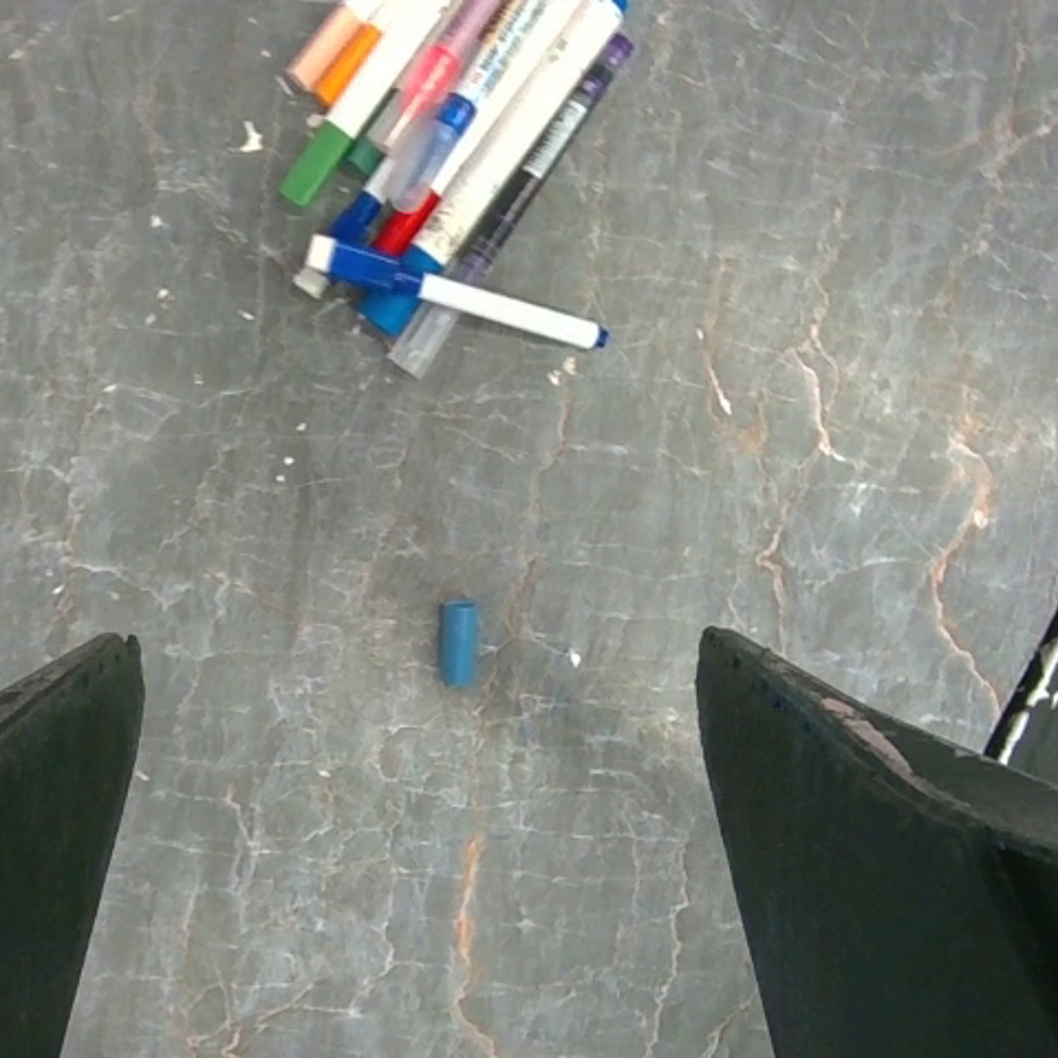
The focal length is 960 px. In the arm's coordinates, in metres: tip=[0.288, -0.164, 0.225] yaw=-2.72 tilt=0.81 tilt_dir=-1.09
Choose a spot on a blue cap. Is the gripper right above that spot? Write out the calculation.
Blue cap: at (461, 611)
Spot straight below the gripper: (454, 541)
Gap right in the picture ≈ 0.002 m
Gap up in the picture ≈ -0.026 m
Picture right, in the arm's axes = (cos(yaw), sin(yaw)) = (cos(-2.72), sin(-2.72)) = (-0.912, -0.409)
Picture up, in the arm's axes = (-sin(yaw), cos(yaw)) = (0.409, -0.912)
Move = gap right × picture right + gap up × picture up = 0.002 × (-0.912, -0.409) + (-0.026) × (0.409, -0.912) = (-0.012, 0.023) m
New position = tip + move = (0.288, -0.164) + (-0.012, 0.023) = (0.276, -0.141) m
Length of the move = √((-0.012)² + 0.023²) = 0.026 m
Lined up (within 0.02 m)? 0.026 ≥ 0.02, so no
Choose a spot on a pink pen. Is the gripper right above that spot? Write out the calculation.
Pink pen: at (435, 71)
Spot straight below the gripper: (454, 541)
Gap right in the picture ≈ -0.005 m
Gap up in the picture ≈ 0.165 m
Picture right, in the arm's axes = (cos(yaw), sin(yaw)) = (cos(-2.72), sin(-2.72)) = (-0.912, -0.409)
Picture up, in the arm's axes = (-sin(yaw), cos(yaw)) = (0.409, -0.912)
Move = gap right × picture right + gap up × picture up = -0.005 × (-0.912, -0.409) + 0.165 × (0.409, -0.912) = (0.072, -0.148) m
New position = tip + move = (0.288, -0.164) + (0.072, -0.148) = (0.360, -0.312) m
Length of the move = √(0.072² + (-0.148)²) = 0.165 m
Lined up (within 0.02 m)? 0.165 ≥ 0.02, so no
